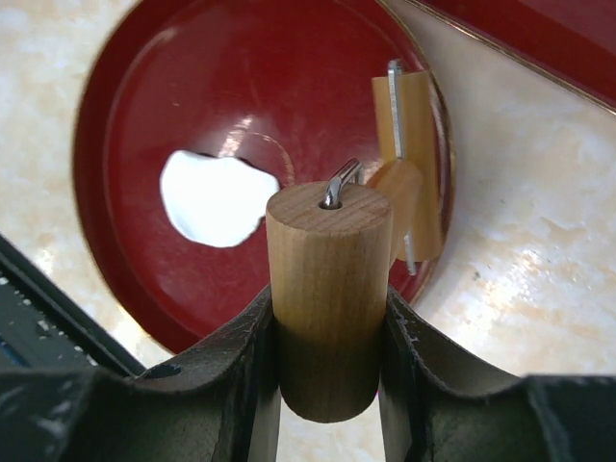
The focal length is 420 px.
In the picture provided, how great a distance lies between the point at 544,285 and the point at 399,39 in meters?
0.186

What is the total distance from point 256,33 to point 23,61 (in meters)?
0.235

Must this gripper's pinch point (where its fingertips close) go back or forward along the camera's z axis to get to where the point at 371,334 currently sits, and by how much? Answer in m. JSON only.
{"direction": "back", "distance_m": 0.041}

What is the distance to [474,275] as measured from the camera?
276 millimetres

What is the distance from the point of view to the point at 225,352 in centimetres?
8.6

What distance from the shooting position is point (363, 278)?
0.324 ft

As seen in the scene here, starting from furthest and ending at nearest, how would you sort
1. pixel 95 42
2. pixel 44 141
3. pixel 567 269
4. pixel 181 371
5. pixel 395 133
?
pixel 44 141 → pixel 95 42 → pixel 567 269 → pixel 395 133 → pixel 181 371

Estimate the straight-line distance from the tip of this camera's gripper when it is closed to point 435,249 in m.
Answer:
0.091

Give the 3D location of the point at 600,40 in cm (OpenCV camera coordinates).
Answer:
(17.6, -11.5, 23.4)

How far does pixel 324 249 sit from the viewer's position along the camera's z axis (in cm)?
9.4

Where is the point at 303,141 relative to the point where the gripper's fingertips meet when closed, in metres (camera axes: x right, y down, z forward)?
(-0.012, -0.087, 0.157)

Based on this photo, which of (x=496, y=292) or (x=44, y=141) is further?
(x=44, y=141)

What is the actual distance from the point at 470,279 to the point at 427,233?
0.294 ft

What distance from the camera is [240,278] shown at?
1.106 ft

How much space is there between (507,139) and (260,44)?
7.40 inches

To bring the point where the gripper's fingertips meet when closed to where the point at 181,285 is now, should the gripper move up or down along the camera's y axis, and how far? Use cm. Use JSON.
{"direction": "down", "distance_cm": 2.4}

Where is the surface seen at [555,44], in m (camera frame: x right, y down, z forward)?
(0.152, -0.115, 0.242)

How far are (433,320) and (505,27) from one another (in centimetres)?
19.9

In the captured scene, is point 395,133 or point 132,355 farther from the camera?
point 132,355

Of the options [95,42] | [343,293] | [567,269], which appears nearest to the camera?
[343,293]

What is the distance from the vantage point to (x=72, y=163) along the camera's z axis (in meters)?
0.352

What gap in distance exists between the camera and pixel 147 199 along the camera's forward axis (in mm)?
361

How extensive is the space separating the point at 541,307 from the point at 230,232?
0.231 metres

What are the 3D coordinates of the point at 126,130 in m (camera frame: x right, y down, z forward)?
(-0.151, -0.084, 0.361)

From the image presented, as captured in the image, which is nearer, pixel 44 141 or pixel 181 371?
pixel 181 371

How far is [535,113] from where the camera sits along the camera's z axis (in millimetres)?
252

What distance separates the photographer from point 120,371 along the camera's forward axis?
40.5cm
